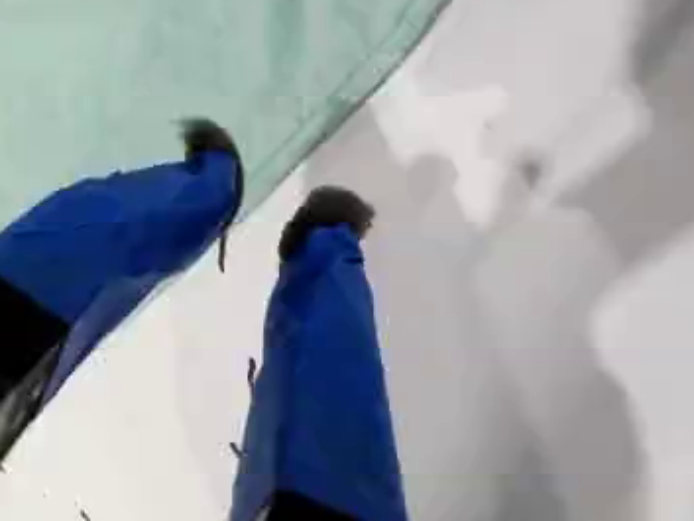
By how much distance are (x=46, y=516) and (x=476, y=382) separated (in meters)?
0.14

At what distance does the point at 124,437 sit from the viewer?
0.24 m

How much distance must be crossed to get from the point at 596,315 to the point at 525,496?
3.8 cm

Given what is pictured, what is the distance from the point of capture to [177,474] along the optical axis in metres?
0.23

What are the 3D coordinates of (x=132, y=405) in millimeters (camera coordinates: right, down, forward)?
(-54, 37, 239)

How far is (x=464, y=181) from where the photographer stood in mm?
187

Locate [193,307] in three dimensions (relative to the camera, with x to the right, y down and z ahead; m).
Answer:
(-0.037, 0.011, 0.228)

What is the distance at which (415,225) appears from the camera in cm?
19.2

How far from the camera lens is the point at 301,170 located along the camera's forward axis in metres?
0.21

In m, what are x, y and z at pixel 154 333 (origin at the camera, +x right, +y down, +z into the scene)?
(-0.048, 0.018, 0.235)

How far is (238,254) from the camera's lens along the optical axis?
8.64 inches

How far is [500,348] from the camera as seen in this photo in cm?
18.5

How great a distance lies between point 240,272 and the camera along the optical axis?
219mm

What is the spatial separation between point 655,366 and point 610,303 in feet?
0.04

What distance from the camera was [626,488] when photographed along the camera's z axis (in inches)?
6.93

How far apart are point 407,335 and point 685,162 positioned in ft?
0.20

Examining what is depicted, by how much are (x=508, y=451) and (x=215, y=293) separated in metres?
0.08

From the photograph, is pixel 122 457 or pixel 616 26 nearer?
pixel 616 26

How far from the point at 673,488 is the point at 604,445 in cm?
1.3
